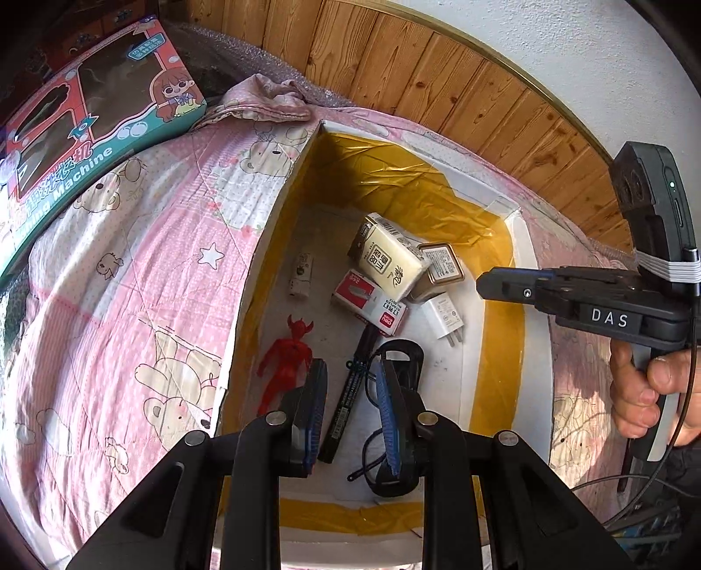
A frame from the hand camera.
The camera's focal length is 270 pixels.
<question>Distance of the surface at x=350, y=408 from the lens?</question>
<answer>224 mm</answer>
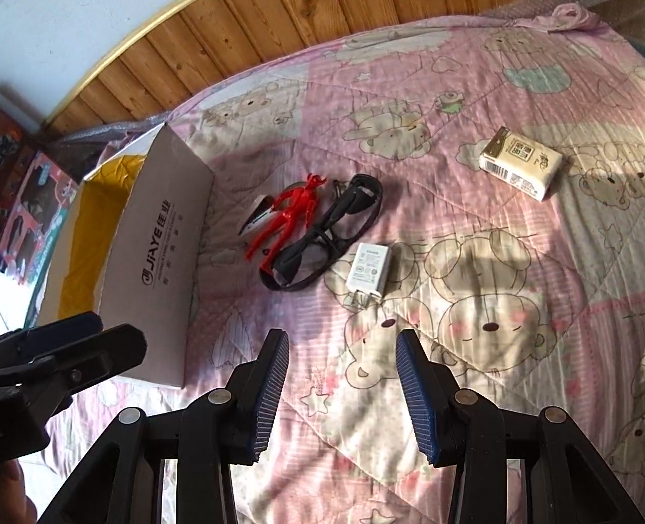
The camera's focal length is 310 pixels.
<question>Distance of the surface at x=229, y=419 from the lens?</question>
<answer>74 mm</answer>
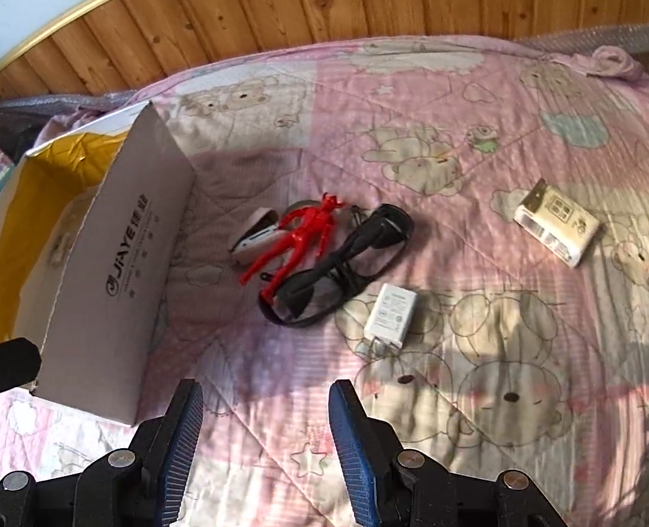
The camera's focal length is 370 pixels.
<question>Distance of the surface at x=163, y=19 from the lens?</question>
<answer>469 mm</answer>
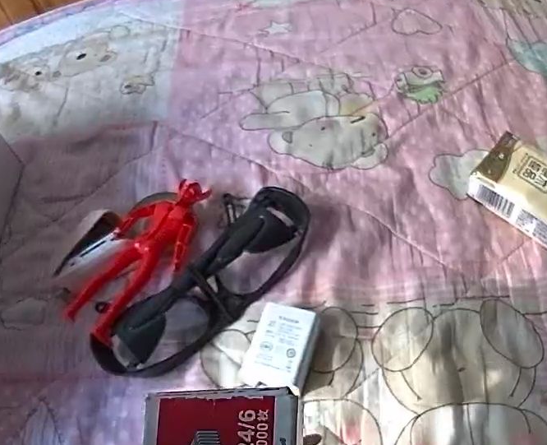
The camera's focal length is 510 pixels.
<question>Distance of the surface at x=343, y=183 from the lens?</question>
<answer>334 mm</answer>
